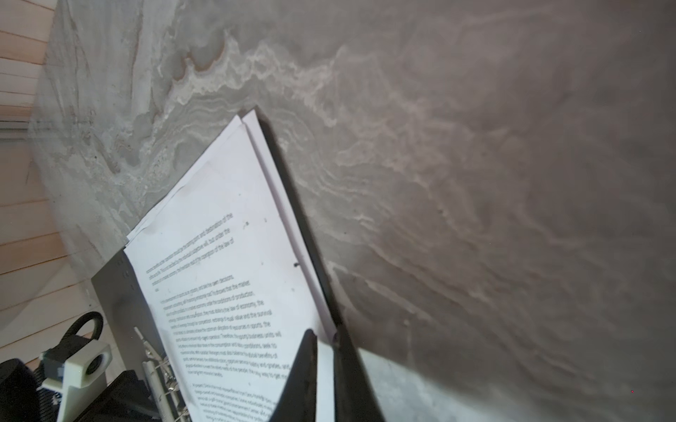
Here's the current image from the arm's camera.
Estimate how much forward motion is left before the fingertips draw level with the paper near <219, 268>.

Something like 0.048 metres.

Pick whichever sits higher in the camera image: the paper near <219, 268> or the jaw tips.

The paper near <219, 268> is higher in the camera image.

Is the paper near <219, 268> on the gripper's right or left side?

left

